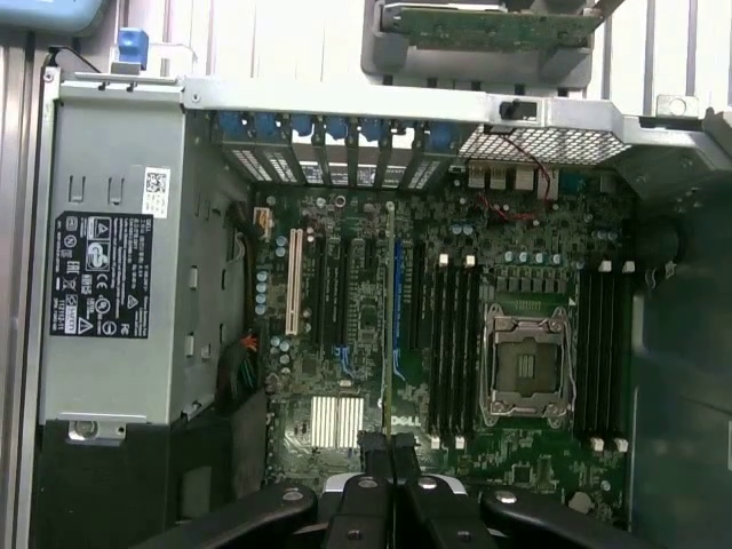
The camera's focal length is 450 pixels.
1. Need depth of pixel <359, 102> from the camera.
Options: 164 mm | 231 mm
231 mm
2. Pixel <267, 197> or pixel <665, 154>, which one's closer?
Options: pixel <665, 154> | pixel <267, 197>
pixel <665, 154>
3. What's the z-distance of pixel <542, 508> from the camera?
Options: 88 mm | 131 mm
88 mm
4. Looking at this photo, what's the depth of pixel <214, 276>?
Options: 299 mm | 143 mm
299 mm
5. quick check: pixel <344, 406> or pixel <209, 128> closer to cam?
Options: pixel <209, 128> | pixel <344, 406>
pixel <209, 128>
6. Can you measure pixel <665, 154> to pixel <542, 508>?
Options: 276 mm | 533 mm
276 mm
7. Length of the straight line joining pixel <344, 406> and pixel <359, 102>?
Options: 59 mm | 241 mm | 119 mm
241 mm
